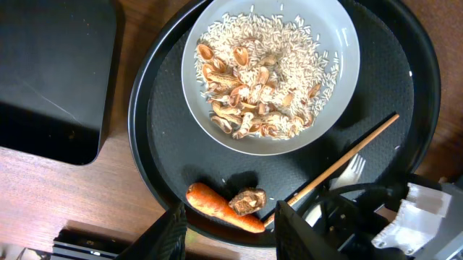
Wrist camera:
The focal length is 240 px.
Operator: Getting the white shallow bowl at pixel (323, 14) to the round black tray at pixel (181, 158) means moving it which way on screen, right or left?
Options: right | left
Robot: left
Operator: Say left or right: where is the gripper relative to the carrot in the picture?
Options: right | left
Robot: right
Operator: Direction in the image for moving the white shallow bowl at pixel (323, 14) to the carrot? Answer up or down.
Options: down | up
Robot: down
Operator: With respect to the white shallow bowl at pixel (323, 14), does the round black tray at pixel (181, 158) appear down or up in the frame?
Options: up | down
Robot: down
